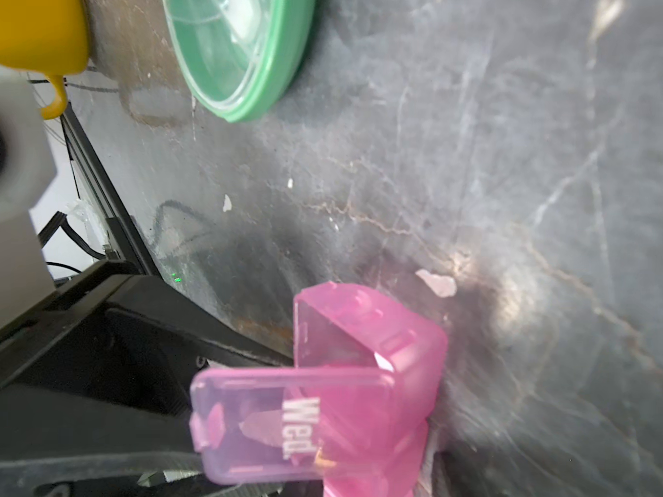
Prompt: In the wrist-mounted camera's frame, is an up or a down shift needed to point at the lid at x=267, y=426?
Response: In the camera picture, the vertical way to aim at the lid at x=267, y=426 is up.

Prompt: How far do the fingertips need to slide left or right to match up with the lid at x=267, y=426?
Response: In the left-right direction, the lid at x=267, y=426 is displaced from the claw by 2.6 cm left.

